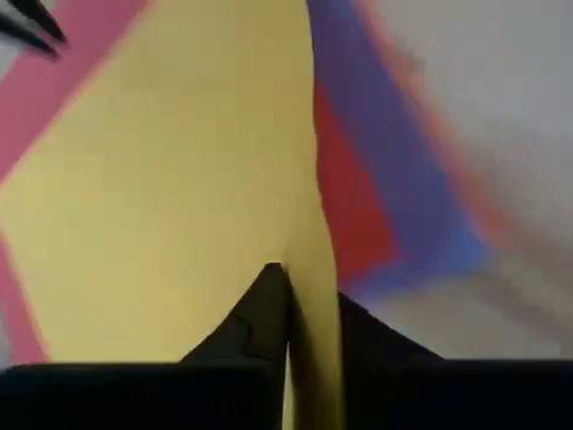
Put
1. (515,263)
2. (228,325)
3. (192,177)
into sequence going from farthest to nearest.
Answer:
1. (192,177)
2. (515,263)
3. (228,325)

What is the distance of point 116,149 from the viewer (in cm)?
22.7

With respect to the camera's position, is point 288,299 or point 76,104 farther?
point 76,104

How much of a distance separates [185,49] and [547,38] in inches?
6.32

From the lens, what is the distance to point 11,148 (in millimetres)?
276

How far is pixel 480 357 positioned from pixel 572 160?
80 mm

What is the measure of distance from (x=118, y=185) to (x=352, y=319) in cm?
19.4

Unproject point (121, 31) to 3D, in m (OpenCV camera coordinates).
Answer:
(-0.100, -0.111, 0.227)

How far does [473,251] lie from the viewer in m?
0.157

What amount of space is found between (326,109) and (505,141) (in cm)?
7.2

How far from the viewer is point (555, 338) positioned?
0.148 meters

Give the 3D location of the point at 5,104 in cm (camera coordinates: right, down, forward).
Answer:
(-21.6, -8.5, 27.8)

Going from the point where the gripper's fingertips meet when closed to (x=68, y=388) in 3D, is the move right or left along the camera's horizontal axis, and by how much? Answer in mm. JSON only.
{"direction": "left", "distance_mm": 20}

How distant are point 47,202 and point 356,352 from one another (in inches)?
10.48

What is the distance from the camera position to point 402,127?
6.53 inches

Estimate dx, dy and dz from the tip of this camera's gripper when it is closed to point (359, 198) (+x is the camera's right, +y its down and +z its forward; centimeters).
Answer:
(3.1, -2.6, 6.4)

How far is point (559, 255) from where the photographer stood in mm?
147

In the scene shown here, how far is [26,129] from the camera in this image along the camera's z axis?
0.267m

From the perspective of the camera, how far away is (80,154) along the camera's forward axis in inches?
9.50

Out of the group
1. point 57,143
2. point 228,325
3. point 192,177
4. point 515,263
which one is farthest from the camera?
point 57,143

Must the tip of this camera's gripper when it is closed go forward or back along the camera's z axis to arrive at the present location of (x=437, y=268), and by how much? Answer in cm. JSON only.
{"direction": "forward", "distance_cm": 5.3}

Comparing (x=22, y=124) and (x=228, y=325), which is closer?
(x=228, y=325)

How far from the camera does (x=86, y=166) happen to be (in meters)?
0.238

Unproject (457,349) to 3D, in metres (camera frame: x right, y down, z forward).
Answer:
(0.068, 0.054, 0.161)

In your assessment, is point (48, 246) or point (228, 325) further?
point (48, 246)

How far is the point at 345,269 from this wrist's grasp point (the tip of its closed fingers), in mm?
73

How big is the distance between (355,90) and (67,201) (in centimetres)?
19.6
